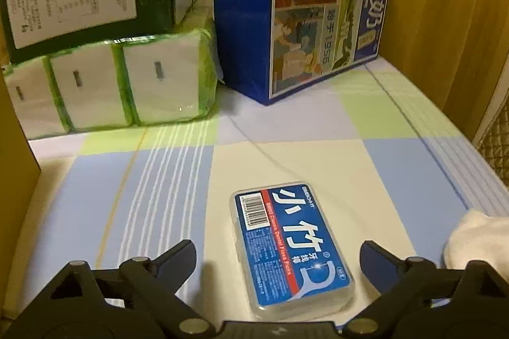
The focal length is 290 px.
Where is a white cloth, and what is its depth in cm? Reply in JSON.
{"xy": [491, 245], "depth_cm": 13.8}
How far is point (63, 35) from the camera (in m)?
0.192
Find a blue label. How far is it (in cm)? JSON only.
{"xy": [294, 259], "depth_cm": 14.5}
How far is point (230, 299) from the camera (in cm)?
15.6
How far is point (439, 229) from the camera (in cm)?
20.0
